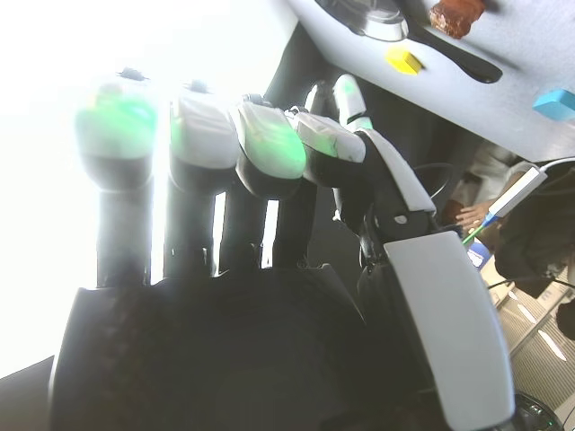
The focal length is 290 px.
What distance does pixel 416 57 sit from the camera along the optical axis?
0.492 m

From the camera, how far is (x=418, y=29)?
0.381 m

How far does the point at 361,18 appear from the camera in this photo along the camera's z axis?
0.400 meters

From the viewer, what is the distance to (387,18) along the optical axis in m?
0.378
